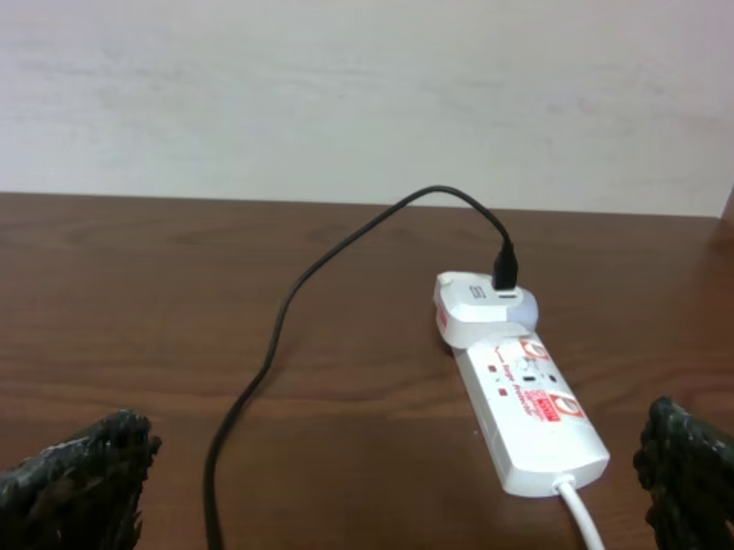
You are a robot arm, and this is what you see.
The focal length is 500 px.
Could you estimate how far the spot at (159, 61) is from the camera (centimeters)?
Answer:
The depth is 53.1 cm.
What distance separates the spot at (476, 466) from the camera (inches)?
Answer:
11.5 in.
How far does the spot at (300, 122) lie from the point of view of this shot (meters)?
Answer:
That's 0.576 m.
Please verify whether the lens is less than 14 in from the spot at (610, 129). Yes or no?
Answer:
no
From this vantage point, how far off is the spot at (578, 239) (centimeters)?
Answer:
Close to 58.5 cm.
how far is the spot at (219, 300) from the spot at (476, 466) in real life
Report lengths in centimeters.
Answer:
Approximately 25.2 cm.
